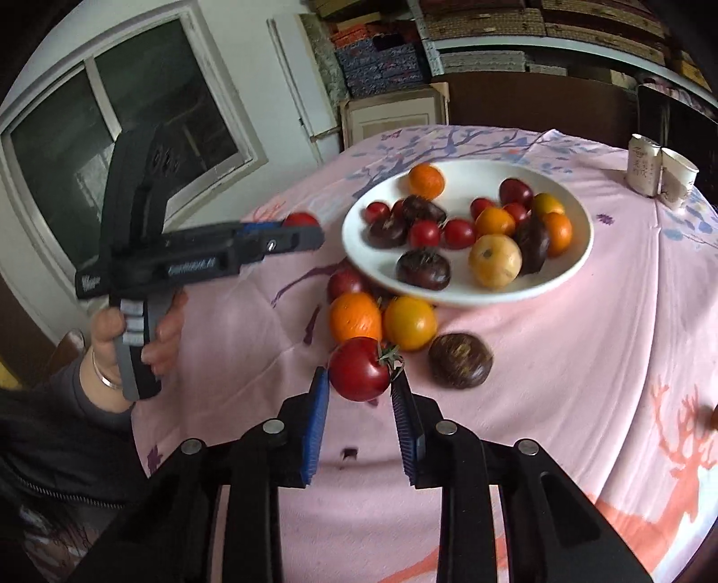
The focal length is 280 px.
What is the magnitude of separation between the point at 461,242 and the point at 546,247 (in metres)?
0.08

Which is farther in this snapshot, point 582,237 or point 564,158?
point 564,158

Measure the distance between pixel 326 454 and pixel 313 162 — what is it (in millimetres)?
1582

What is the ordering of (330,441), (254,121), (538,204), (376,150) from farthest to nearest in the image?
(254,121) → (376,150) → (538,204) → (330,441)

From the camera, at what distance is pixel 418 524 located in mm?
113

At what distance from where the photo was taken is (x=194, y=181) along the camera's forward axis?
1.08m

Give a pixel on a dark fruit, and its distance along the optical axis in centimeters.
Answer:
(459, 358), 16.0 centimeters

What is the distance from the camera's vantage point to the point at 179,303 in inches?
7.01

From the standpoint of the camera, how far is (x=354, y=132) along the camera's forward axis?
4.418 ft

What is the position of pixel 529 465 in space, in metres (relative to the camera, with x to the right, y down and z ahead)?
(0.044, 0.041, 0.053)

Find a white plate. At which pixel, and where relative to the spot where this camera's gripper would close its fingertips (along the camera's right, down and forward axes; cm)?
[579, 250], offset (17.6, -8.1, 4.1)

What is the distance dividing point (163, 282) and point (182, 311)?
0.07m

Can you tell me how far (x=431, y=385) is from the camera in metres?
0.17

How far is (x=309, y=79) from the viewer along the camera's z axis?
1.14 meters

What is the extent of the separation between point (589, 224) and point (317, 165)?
1543 millimetres

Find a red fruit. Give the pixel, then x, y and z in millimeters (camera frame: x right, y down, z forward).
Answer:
[345,282], at (-13, -19, 223)

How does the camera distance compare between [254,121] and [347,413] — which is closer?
[347,413]

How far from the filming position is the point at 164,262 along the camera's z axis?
0.12 metres

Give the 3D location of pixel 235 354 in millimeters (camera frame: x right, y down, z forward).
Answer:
(-124, 47, 250)

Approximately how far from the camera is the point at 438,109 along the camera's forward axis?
988mm

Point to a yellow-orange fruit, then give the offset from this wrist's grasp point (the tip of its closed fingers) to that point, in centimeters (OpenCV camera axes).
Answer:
(411, 323), offset (3.2, -2.5, 5.2)
